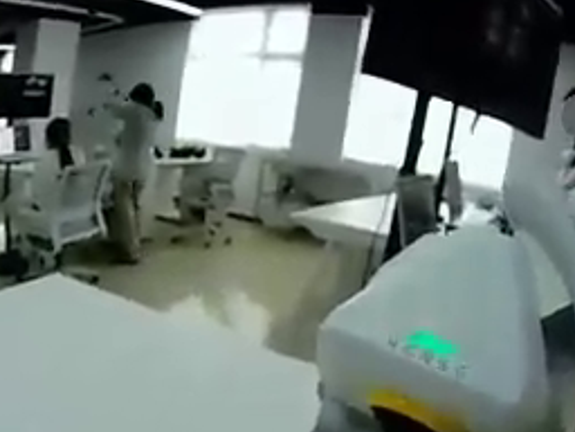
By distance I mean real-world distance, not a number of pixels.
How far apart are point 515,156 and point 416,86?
3.99m

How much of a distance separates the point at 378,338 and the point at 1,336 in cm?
94.9

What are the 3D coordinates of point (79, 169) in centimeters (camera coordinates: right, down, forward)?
(-132.9, -34.4, 285.3)

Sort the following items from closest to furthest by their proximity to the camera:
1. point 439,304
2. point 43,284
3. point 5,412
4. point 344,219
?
point 439,304, point 5,412, point 43,284, point 344,219

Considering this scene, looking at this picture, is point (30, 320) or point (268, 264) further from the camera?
point (268, 264)

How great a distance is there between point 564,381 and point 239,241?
4721 millimetres

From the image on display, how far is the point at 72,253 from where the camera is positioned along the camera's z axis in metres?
3.86

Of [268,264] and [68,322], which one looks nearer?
[68,322]

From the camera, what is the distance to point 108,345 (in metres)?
0.84

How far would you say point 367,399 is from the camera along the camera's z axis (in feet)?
0.35

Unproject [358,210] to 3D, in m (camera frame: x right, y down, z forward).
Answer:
(0.401, -0.035, 2.710)

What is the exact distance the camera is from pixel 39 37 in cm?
580.1

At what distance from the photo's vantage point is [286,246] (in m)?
4.76

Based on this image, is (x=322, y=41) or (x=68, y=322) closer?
(x=68, y=322)

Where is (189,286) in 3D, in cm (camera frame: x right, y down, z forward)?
(-70.9, 48.9, 336.4)

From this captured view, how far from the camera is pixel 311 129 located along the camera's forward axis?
5229 millimetres

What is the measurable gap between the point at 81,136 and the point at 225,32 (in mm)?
2761

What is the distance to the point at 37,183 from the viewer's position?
2.90 metres

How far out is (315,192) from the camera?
16.912 feet

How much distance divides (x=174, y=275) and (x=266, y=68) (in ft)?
9.59

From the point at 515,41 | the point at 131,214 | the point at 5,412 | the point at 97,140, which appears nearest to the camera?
the point at 5,412

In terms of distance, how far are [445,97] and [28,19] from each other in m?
7.08

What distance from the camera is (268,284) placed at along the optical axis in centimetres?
358.6
